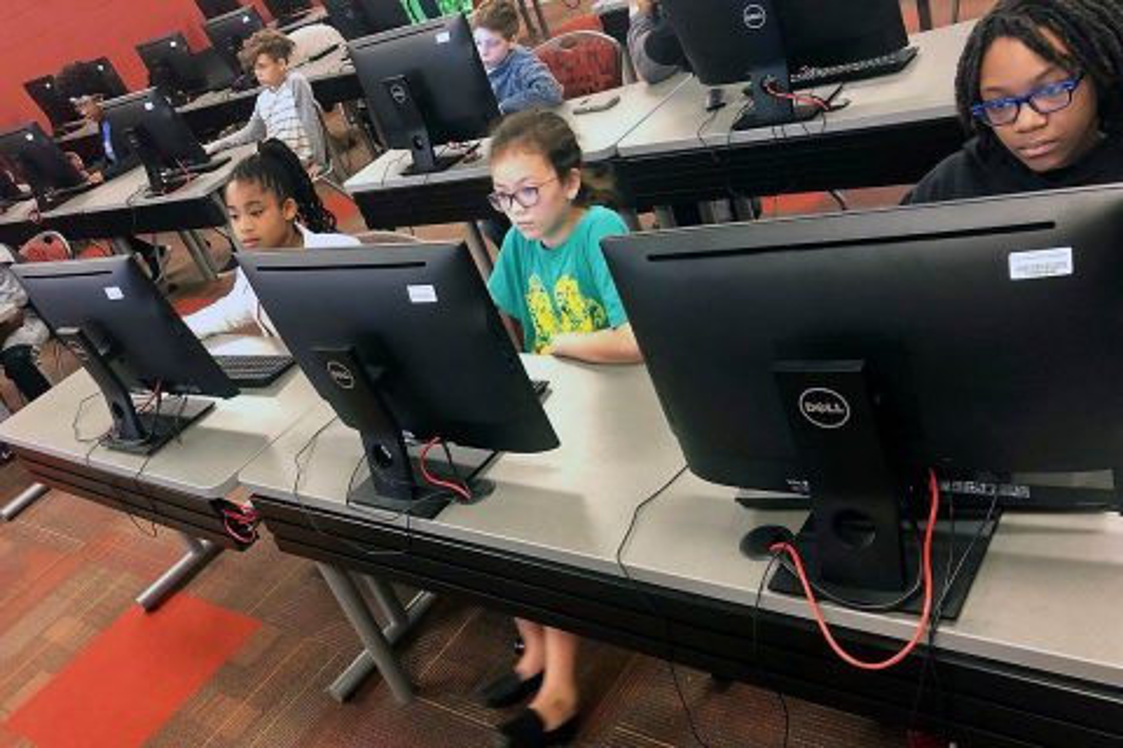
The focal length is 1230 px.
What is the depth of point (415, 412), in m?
1.913
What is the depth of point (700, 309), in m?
1.461
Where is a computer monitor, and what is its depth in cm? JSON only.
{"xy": [403, 356], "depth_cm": 183.3}
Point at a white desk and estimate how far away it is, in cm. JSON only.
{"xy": [803, 150], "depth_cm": 274.1}
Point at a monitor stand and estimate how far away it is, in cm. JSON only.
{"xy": [864, 499], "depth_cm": 145.9}
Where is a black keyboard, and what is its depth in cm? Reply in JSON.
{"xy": [852, 68], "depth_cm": 284.9}
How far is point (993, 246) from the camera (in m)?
1.275
